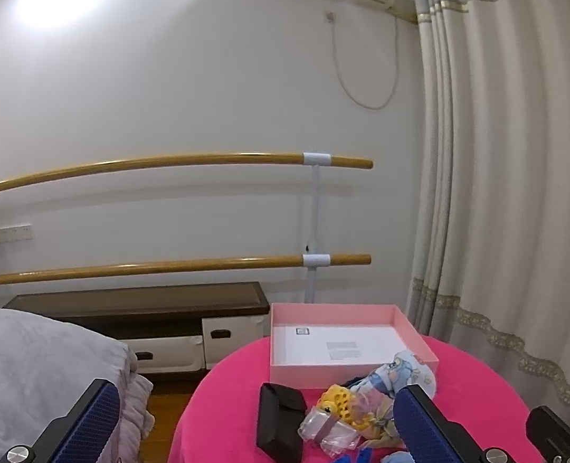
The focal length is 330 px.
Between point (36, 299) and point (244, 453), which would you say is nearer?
point (244, 453)

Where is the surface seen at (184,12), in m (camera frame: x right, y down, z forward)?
(-0.487, -1.214, 1.461)

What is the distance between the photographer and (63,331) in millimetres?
621

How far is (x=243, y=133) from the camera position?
1689 mm

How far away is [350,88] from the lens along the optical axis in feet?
5.85

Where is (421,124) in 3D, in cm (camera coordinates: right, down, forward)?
(86.6, -70.7, 193.5)

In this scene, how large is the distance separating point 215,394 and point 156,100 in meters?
1.50

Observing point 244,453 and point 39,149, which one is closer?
point 244,453

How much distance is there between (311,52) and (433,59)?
67.7cm

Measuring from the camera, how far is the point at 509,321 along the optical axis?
1243 millimetres

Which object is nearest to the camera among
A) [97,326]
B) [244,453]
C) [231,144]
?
[244,453]

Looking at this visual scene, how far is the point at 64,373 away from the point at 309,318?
58.3 centimetres

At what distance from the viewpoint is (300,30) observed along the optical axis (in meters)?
1.64

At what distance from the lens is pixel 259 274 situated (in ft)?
6.18

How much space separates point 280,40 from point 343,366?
5.546ft

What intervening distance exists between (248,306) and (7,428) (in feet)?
4.14

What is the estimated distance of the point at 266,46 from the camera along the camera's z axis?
161.6 cm

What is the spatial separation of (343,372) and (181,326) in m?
1.16

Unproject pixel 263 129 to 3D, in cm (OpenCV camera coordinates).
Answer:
(-10.3, -54.6, 171.3)

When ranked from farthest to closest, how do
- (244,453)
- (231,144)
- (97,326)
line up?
(231,144)
(97,326)
(244,453)

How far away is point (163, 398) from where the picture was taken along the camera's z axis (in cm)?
143.3

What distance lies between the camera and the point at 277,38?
1.62 m
